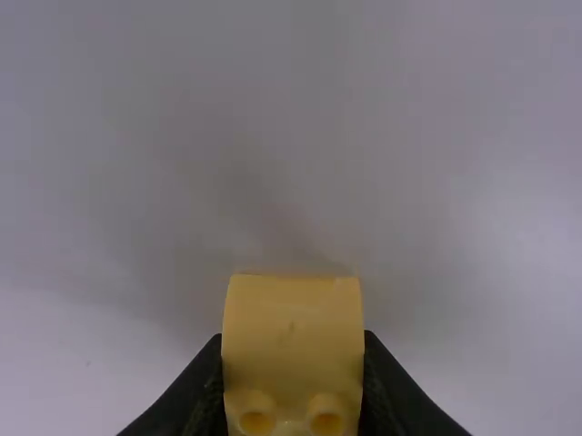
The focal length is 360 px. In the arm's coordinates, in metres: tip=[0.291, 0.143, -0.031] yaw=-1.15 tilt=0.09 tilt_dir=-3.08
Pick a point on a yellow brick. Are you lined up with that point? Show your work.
Yellow brick: at (293, 318)
Going straight down, the gripper lands at: (294, 352)
Error right in the image ≈ 0.001 m
Error up in the image ≈ 0.018 m
Image right, in the arm's axes = (cos(yaw), sin(yaw)) = (cos(-1.15), sin(-1.15)) = (0.408, -0.913)
Image up, in the arm's axes = (-sin(yaw), cos(yaw)) = (0.913, 0.408)
Move = error right × image right + error up × image up = 0.001 × (0.408, -0.913) + 0.018 × (0.913, 0.408) = (0.017, 0.006) m
Target = tip + move = (0.291, 0.143) + (0.017, 0.006) = (0.308, 0.149) m
Distance to move = √(0.017² + 0.006²) = 0.018 m
Lined up (within 0.02 m)? 0.018 < 0.02, so yes
